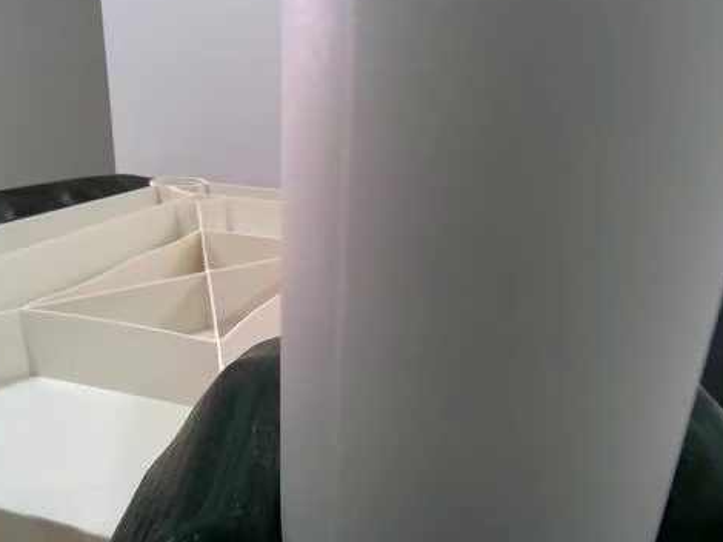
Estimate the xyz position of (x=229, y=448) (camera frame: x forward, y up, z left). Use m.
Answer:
(0.061, -0.017, 0.013)

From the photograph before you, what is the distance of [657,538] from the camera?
5.9cm

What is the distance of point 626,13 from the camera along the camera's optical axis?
4.6 cm

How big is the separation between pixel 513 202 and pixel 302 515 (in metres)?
0.03

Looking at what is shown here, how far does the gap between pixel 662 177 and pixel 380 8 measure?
2.7cm

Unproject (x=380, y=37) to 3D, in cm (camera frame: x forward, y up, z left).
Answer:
(5.1, 1.9, -0.2)

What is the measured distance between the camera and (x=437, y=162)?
0.05m

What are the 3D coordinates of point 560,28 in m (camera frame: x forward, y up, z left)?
(0.046, 0.018, -0.015)

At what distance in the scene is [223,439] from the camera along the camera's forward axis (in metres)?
0.06

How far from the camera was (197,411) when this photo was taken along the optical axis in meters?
0.07

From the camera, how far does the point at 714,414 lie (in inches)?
2.58

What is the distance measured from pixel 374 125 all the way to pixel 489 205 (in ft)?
0.04

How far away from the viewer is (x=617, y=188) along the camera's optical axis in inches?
1.98

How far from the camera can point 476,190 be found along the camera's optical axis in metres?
0.05

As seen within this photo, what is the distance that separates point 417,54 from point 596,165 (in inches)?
0.66

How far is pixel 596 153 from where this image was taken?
49 millimetres

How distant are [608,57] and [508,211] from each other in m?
0.01

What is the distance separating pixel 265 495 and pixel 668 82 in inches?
1.95
